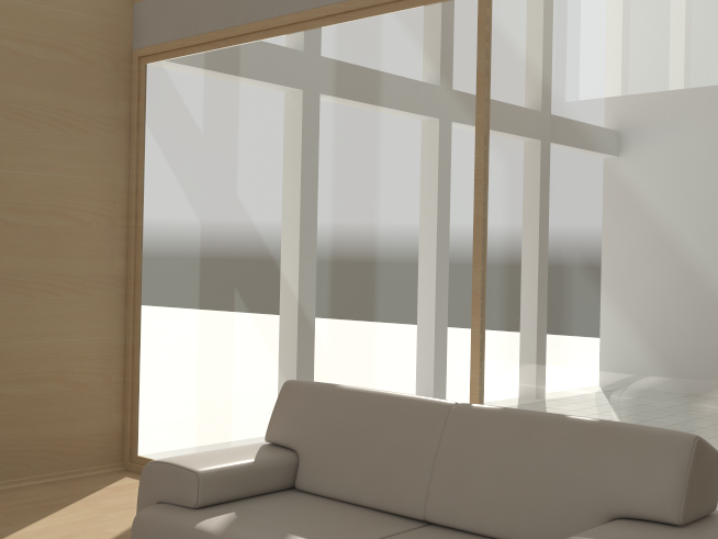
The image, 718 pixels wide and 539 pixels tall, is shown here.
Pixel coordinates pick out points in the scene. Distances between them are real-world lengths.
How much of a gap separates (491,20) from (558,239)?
3.47ft

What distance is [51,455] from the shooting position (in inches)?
228

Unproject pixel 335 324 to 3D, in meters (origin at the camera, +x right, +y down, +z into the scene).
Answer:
(-0.12, 0.28, 5.06)

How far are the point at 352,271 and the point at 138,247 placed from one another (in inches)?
71.3

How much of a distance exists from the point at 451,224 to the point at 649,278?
997 mm

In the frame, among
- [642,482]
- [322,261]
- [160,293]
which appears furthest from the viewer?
[160,293]

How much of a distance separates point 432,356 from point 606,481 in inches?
64.2

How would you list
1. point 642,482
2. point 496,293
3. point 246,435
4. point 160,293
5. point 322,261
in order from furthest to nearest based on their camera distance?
point 160,293, point 246,435, point 322,261, point 496,293, point 642,482

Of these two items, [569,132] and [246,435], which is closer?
[569,132]

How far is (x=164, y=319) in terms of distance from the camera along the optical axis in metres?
5.98

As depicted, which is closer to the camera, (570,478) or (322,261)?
(570,478)

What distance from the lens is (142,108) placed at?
615 centimetres

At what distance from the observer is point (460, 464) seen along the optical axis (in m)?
3.44

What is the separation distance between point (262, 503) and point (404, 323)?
4.54ft

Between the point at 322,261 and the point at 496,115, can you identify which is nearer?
the point at 496,115

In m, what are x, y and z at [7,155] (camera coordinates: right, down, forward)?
(-2.04, -0.66, 5.52)

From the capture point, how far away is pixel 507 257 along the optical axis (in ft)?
14.3

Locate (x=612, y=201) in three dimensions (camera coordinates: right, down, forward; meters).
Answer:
(1.03, -0.28, 4.06)

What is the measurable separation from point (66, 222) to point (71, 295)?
17.8 inches

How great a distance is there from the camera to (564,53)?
4.20 meters

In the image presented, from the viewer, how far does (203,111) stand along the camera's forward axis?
18.9ft

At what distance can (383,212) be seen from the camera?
4.86 meters

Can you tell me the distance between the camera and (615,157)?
4050 millimetres
